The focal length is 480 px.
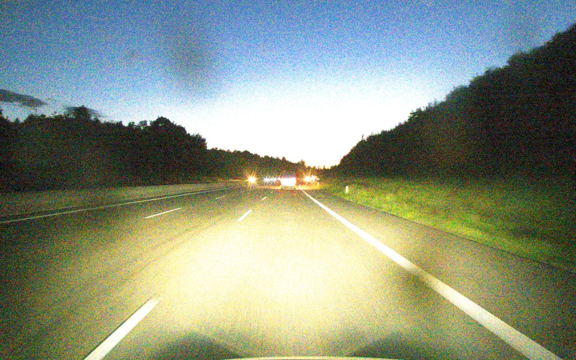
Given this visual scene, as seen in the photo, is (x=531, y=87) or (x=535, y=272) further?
(x=531, y=87)

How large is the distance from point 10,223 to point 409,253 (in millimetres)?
12025

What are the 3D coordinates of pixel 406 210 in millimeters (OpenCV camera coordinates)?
(5427, 1502, 23142)

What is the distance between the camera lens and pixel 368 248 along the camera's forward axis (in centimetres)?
1088

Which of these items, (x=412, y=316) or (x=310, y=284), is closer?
(x=412, y=316)

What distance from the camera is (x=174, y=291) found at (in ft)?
21.1

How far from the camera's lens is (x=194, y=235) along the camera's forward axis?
12.6 m

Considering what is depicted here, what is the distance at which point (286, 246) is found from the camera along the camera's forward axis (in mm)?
11016

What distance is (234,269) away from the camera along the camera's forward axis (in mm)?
8130

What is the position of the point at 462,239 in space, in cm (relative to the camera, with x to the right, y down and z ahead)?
(452, 158, 1290)

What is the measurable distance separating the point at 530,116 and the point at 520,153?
266 inches

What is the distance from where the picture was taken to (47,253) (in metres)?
9.45

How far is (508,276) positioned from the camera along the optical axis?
25.9ft

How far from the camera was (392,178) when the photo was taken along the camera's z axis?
138 feet

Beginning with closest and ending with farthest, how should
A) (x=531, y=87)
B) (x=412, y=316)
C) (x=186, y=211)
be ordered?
(x=412, y=316) < (x=186, y=211) < (x=531, y=87)

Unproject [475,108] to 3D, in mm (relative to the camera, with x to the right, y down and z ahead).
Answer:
(19111, -6807, 50600)

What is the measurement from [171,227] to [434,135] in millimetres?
43924

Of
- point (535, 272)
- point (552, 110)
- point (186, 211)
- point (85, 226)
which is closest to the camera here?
point (535, 272)

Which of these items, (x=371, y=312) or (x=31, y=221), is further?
(x=31, y=221)

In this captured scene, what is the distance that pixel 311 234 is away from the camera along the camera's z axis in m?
13.5

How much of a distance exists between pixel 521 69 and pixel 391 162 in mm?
17700

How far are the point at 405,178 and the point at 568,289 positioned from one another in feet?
109

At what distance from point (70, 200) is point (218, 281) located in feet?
60.5
